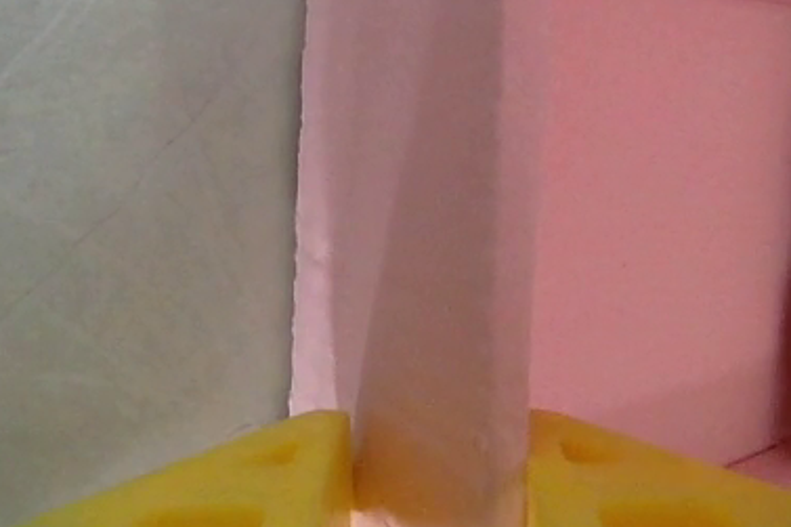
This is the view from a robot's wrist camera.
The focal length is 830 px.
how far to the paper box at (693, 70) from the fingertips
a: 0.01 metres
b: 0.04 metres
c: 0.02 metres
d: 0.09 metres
d
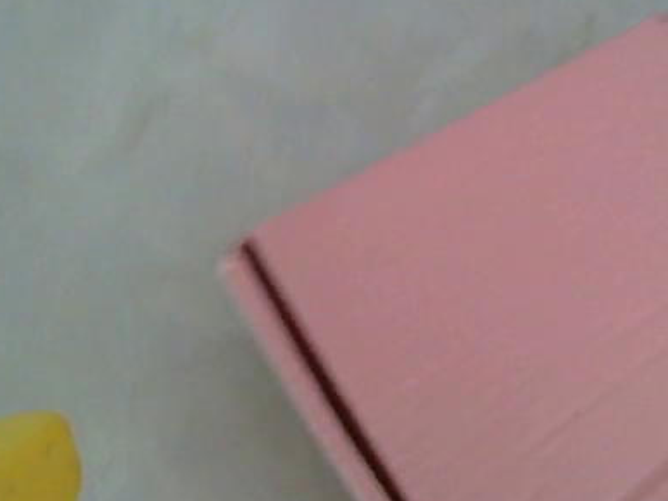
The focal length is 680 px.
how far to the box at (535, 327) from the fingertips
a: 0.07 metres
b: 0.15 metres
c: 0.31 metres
a
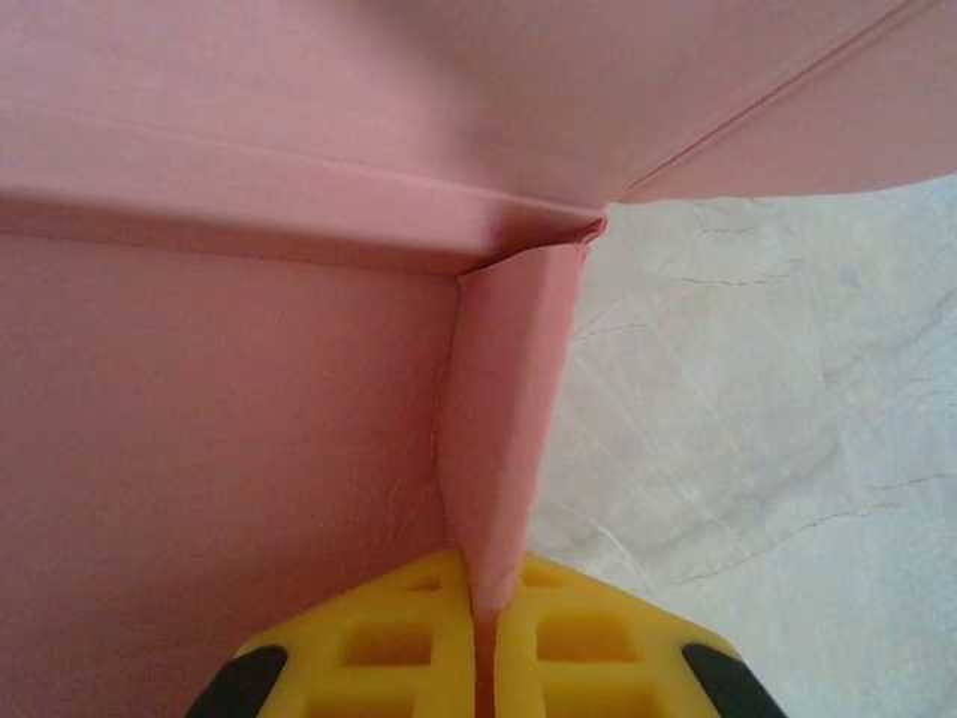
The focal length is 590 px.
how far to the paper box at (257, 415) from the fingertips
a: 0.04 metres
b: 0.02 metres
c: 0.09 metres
a
